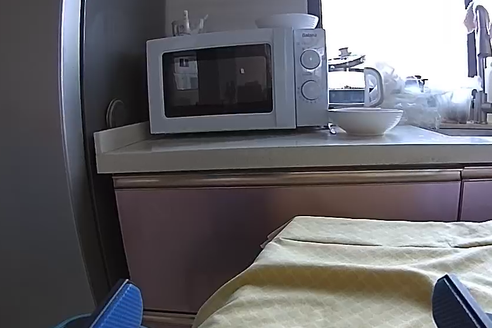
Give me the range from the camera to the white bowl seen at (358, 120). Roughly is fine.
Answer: 32 in.
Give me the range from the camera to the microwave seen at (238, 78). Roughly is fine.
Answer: 33 in.
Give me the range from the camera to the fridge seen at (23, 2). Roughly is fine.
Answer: 20 in.
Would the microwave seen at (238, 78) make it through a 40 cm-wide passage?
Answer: Yes.
